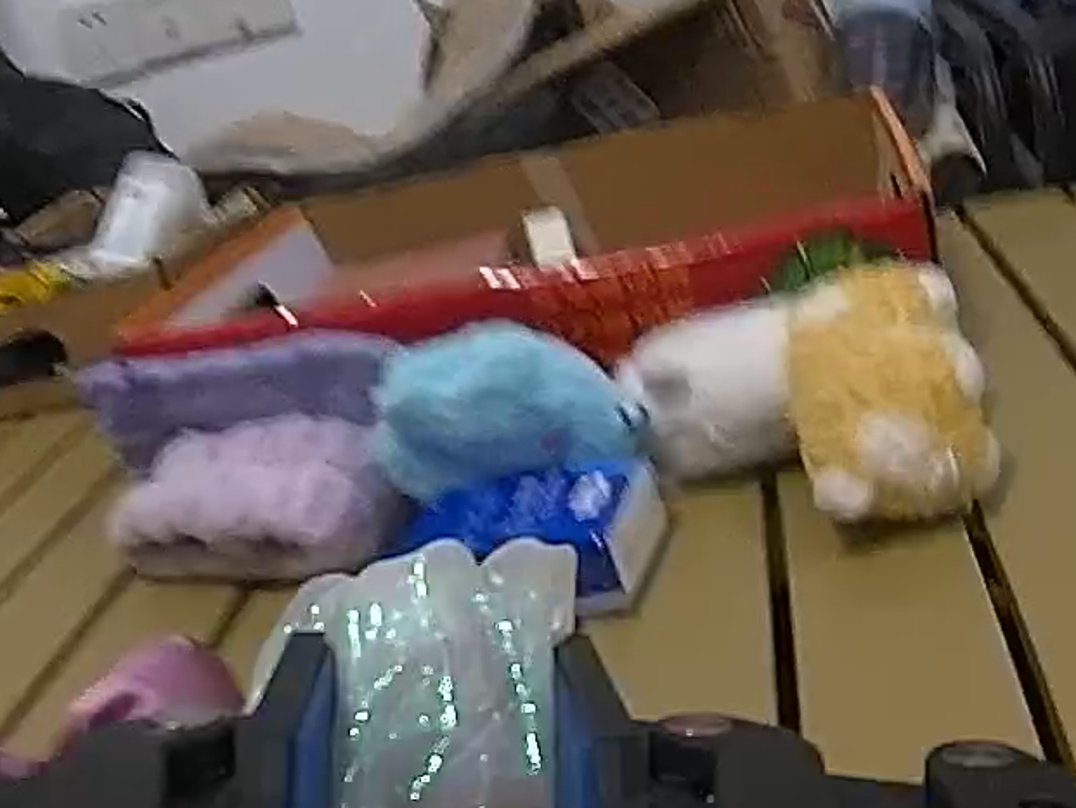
Q: Does the right side of the frame lie nearer to the yellow plush than the left side does?
A: yes
Q: The yellow plush would end up on which side, right or left, if the picture were turned through 360°?
A: right
